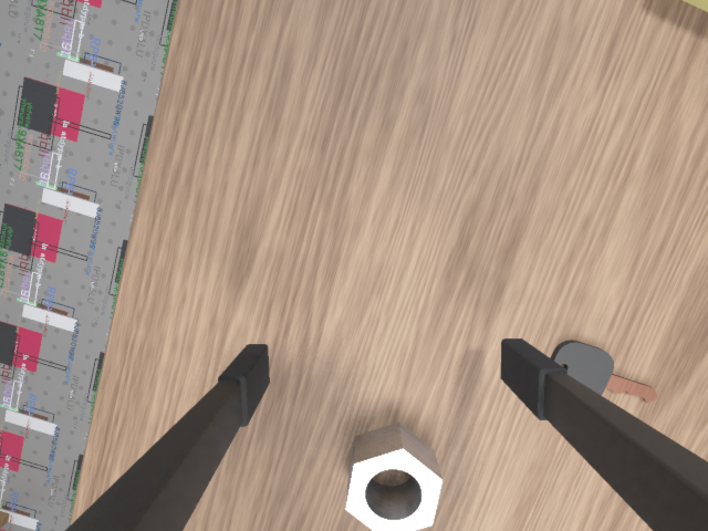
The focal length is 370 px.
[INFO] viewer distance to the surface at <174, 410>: 17.9 cm
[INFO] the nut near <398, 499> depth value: 17.1 cm
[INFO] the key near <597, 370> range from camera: 16.4 cm
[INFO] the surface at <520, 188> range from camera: 15.8 cm
